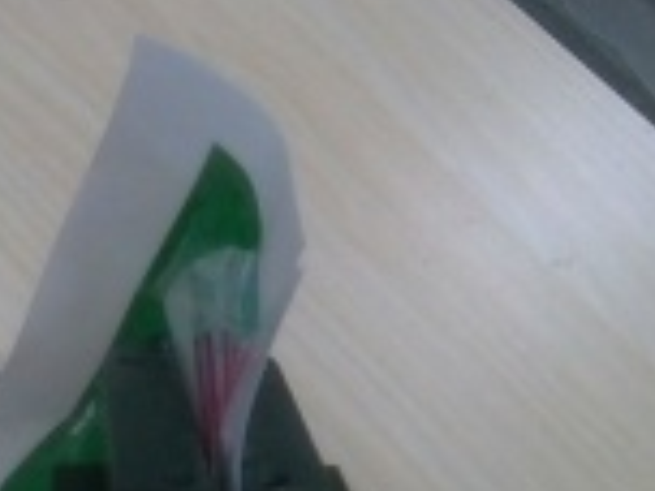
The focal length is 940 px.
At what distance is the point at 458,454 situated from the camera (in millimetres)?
343

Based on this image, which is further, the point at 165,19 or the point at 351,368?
the point at 165,19

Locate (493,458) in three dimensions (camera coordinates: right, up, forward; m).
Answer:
(0.057, -0.076, 0.348)

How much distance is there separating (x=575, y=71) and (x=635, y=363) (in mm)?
155

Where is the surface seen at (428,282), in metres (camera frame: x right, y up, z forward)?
(0.037, -0.015, 0.380)

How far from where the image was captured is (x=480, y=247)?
1.317ft

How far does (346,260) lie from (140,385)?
0.27 m

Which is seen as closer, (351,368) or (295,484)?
(295,484)

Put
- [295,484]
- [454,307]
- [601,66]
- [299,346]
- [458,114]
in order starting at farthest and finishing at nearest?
[601,66]
[458,114]
[454,307]
[299,346]
[295,484]

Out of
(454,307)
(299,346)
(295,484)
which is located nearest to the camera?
(295,484)

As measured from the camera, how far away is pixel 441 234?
0.40 m

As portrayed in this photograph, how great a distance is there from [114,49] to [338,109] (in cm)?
9.7

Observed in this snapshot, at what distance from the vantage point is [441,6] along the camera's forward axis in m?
0.48

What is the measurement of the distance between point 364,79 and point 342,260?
9.7 cm

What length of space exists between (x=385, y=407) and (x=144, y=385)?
0.25m

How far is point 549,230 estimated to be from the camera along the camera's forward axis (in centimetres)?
42.2

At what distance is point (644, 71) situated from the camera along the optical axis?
158.5 centimetres

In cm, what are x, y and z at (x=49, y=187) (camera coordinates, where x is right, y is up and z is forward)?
(-9.9, 2.2, 33.1)

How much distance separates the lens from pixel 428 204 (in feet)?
1.32

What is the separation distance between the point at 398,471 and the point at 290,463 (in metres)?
0.25

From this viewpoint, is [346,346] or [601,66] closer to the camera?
[346,346]

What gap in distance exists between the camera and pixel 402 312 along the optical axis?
1.203ft

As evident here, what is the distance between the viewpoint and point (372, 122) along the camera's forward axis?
16.36 inches
